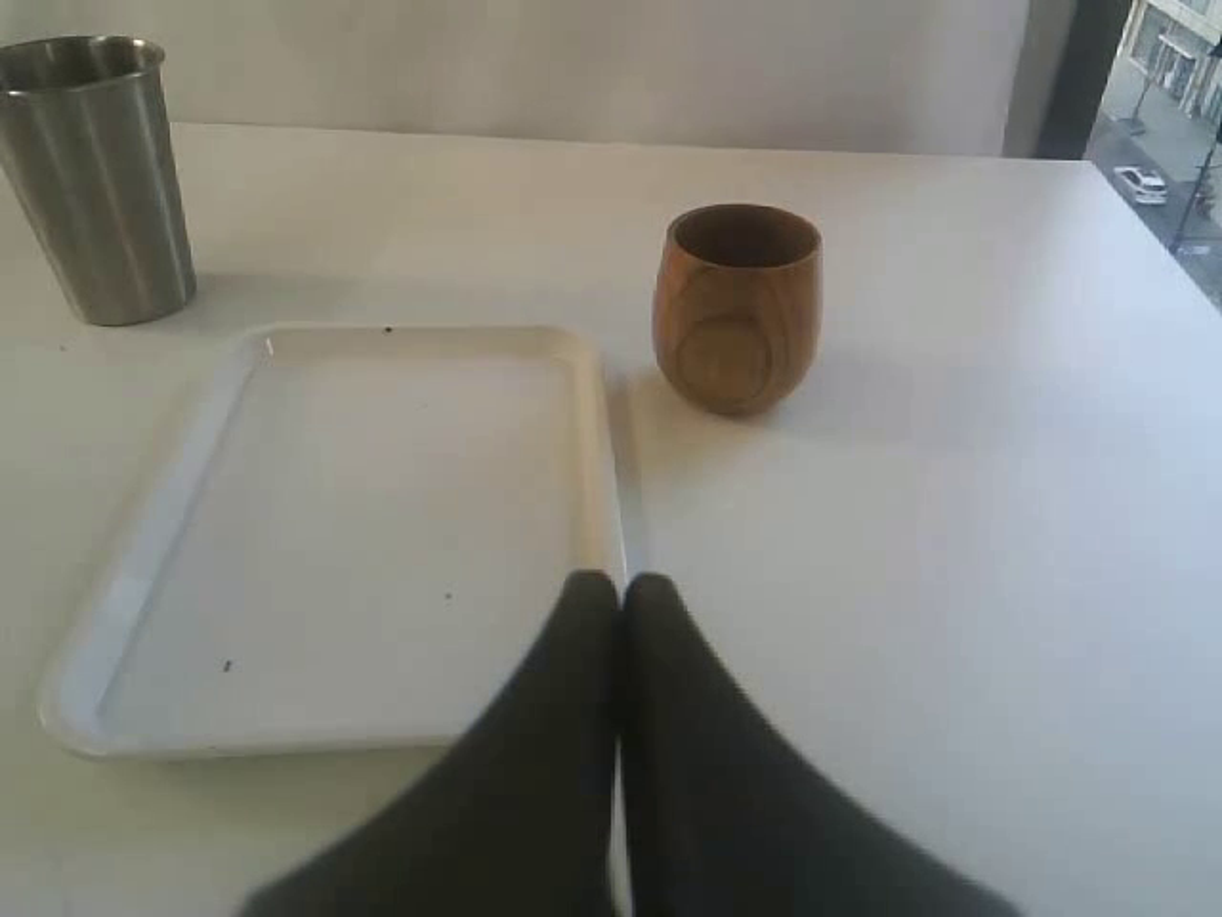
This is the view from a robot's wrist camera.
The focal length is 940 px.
With an aperture of 0.1 metres, is the gripper too narrow for the wooden cup?
=> nope
To bring the white tray seen at (354, 539) to the wooden cup, should the robot move it toward the left or the right side of the image?
=> right
The wooden cup remains still. In the picture, must the white tray seen at (354, 539) travel down or up to get to it?
=> up
